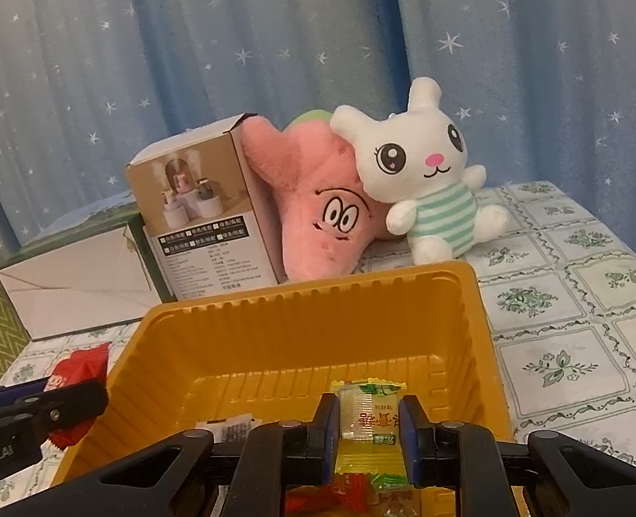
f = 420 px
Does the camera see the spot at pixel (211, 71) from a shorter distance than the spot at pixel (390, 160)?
No

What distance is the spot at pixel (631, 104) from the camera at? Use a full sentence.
The scene depth at the spot at pixel (631, 104) is 0.496 m.

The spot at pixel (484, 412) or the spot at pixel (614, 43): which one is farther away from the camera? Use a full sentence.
Given the spot at pixel (484, 412) and the spot at pixel (614, 43), the farther one from the lens is the spot at pixel (614, 43).

